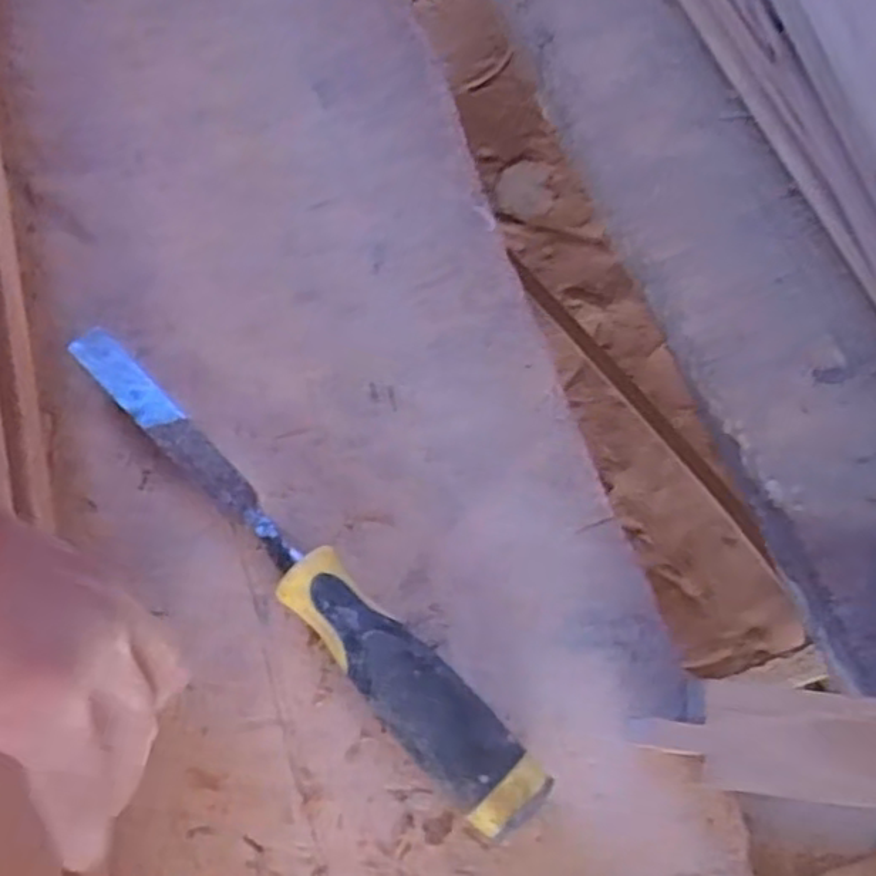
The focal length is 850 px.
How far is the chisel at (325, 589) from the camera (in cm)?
33.7
